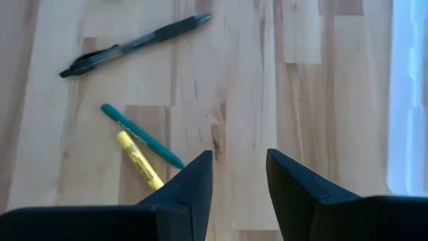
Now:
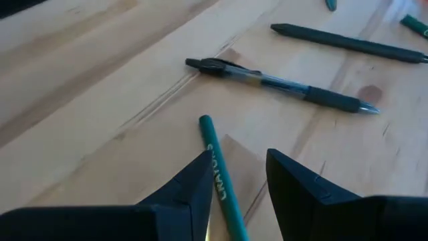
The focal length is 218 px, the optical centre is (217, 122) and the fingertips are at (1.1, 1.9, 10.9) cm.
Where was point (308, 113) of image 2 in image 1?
[168, 50]
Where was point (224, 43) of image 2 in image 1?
[77, 37]
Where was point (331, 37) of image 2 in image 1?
out of view
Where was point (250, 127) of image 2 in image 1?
[137, 89]
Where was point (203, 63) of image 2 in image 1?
[74, 68]
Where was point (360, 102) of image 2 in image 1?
[194, 18]
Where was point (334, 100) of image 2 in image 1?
[177, 30]
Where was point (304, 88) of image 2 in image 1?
[152, 36]
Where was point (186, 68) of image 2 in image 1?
[66, 79]
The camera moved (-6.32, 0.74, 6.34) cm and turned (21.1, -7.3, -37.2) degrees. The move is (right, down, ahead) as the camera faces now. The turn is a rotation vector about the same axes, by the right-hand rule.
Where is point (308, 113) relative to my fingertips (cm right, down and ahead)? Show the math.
In image 1: (168, 50)
Lens distortion: small
With the camera's turn undone = (168, 50) rotated by (-21.1, 7.3, 37.2) degrees = (222, 123)
Disparity in x = 222 − 308 = -86 px
Pixels from centre = 222 − 217 = 5 px
Depth = (focal length × move right − pixels from centre × move ahead) ÷ disparity = (218 × (-6.32) − 5 × 6.34) ÷ (-86) = (-1377.76 − 31.7) ÷ (-86) = -1409.46 ÷ (-86) = 16.4 cm
Right of the camera = (x − centre x) × depth ÷ focal length = (308 − 217) × 16.4 ÷ 218 = 6.8 cm
Down from the camera = (y − centre y) × depth ÷ focal length = (113 − 122) × 16.4 ÷ 218 = -0.7 cm
Offset = (right, down, depth) − fingertips = (6.8, -0.7, 16.4) − (1.1, 1.9, 10.9) = (5.7, -2.6, 5.5) cm
Between the fingers? no
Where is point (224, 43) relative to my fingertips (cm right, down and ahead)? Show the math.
In image 1: (77, 37)
Lens distortion: small
With the camera's turn undone = (77, 37) rotated by (-21.1, 7.3, 37.2) degrees = (168, 71)
Disparity in x = 168 − 224 = -56 px
Pixels from centre = 168 − 217 = -49 px
Depth = (focal length × move right − pixels from centre × move ahead) ÷ disparity = (218 × (-6.32) − (-49) × 6.34) ÷ (-56) = (-1377.76 − (-310.66)) ÷ (-56) = -1067.1 ÷ (-56) = 19.1 cm
Right of the camera = (x − centre x) × depth ÷ focal length = (224 − 217) × 19.1 ÷ 218 = 0.6 cm
Down from the camera = (y − centre y) × depth ÷ focal length = (43 − 122) × 19.1 ÷ 218 = -6.9 cm
Offset = (right, down, depth) − fingertips = (0.6, -6.9, 19.1) − (1.1, 1.9, 10.9) = (-0.5, -8.8, 8.2) cm
Between the fingers? no
